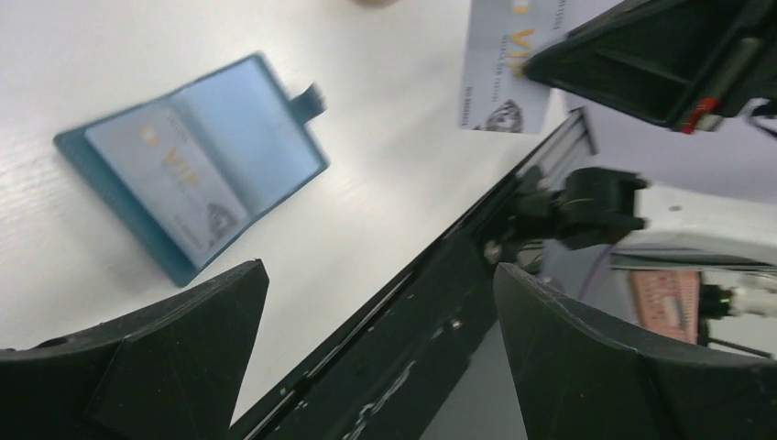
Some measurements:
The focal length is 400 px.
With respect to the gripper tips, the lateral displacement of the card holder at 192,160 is 5.0 inches left.
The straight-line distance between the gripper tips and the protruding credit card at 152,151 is 6.9 inches.
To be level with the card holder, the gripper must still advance 4.4 inches.
